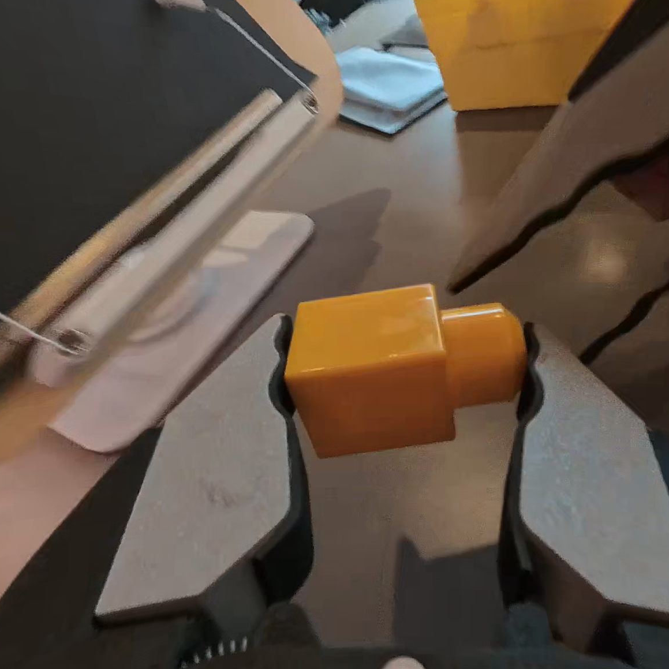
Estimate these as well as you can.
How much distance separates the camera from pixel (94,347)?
Roughly 20.9 cm from the viewpoint.

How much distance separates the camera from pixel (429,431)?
Roughly 11.5 cm from the viewpoint.

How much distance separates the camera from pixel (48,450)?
Roughly 32.6 cm from the viewpoint.

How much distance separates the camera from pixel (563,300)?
Roughly 23.1 cm from the viewpoint.

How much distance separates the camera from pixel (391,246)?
Roughly 32.4 cm from the viewpoint.

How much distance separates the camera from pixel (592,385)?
Roughly 9.4 cm from the viewpoint.

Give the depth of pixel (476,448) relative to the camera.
I'd say 19.6 cm.

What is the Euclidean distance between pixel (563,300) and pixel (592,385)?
Roughly 15.4 cm in a straight line.

